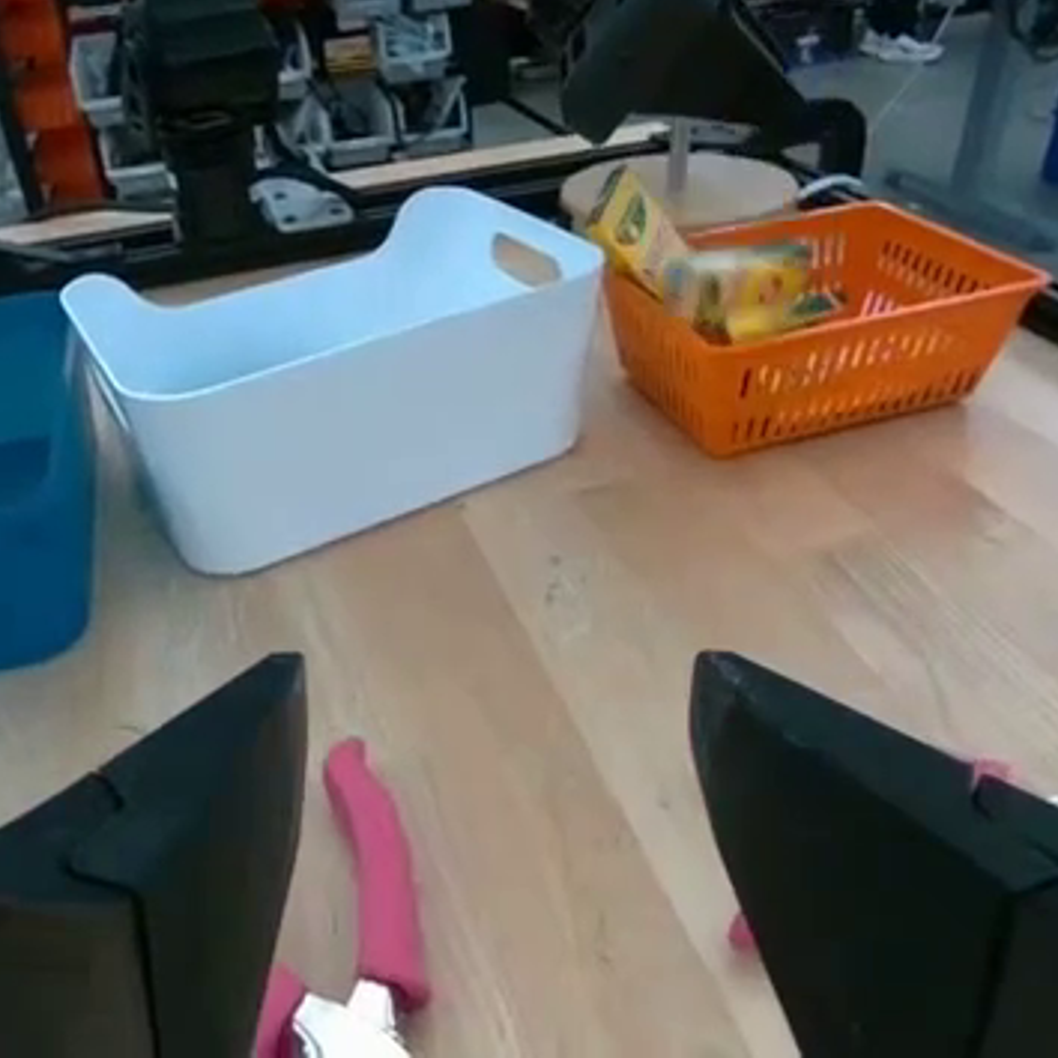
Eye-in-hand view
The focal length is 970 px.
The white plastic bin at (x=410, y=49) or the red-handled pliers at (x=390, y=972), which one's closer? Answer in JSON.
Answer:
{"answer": "red-handled pliers"}
